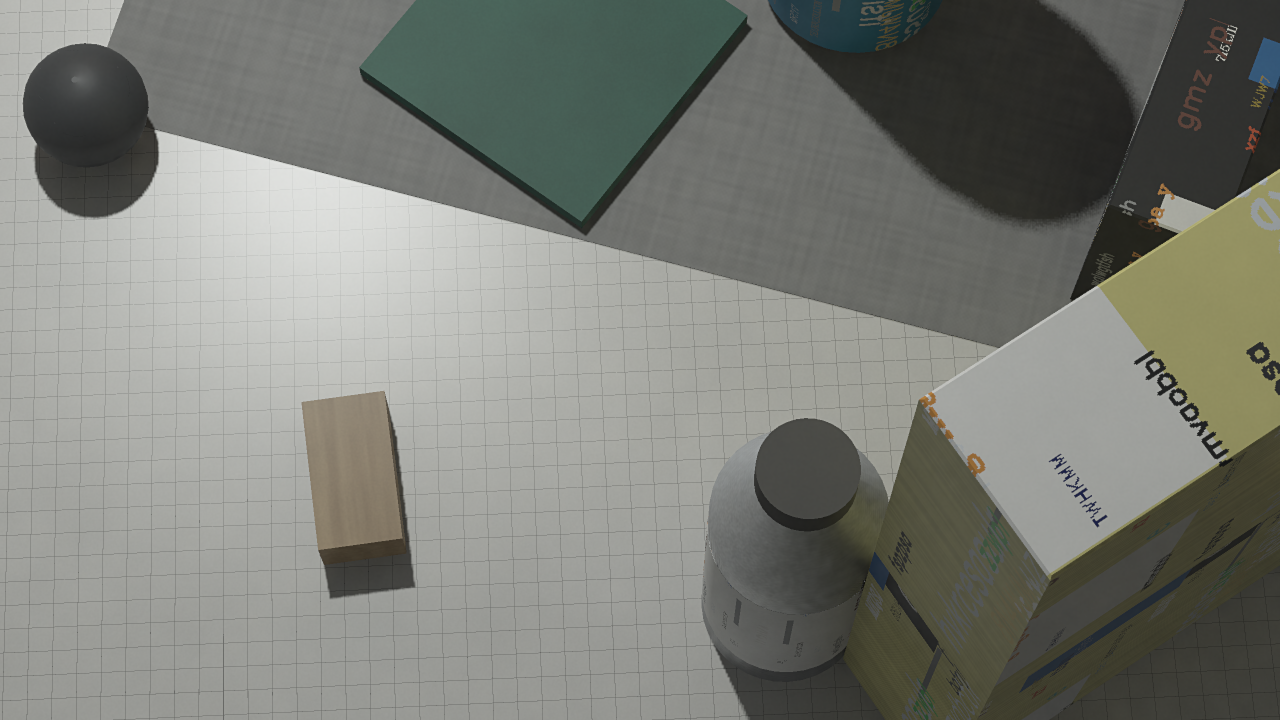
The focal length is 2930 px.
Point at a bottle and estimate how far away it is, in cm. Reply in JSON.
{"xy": [790, 549], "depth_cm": 85.3}
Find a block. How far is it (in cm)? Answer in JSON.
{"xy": [353, 478], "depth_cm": 97.4}
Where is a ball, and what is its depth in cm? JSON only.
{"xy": [85, 105], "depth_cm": 99.4}
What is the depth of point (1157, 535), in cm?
74.1
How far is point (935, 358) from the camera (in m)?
1.009
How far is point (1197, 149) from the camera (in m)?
0.939
